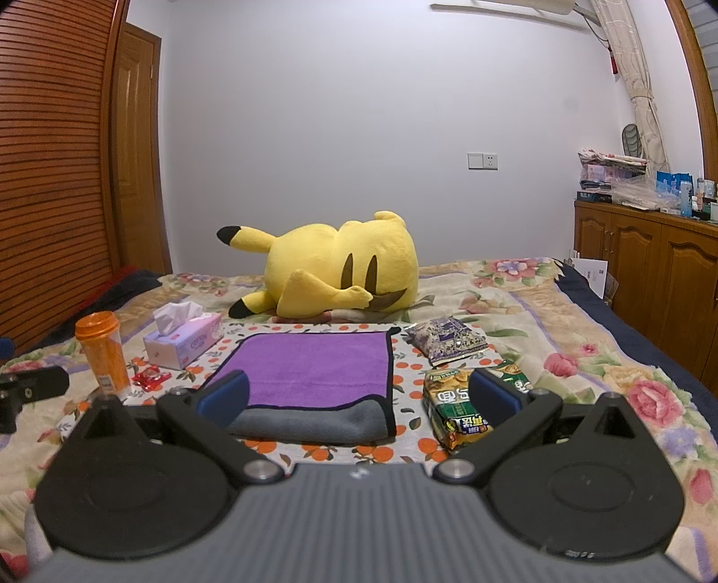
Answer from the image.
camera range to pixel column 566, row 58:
1.35 meters
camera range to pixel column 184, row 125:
1.74 meters
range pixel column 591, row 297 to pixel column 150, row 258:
2.23 meters
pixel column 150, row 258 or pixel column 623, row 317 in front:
Pixel column 623, row 317
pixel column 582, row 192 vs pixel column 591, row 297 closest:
Pixel column 591, row 297
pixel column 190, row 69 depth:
1.61 meters
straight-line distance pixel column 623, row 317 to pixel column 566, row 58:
1.57 meters
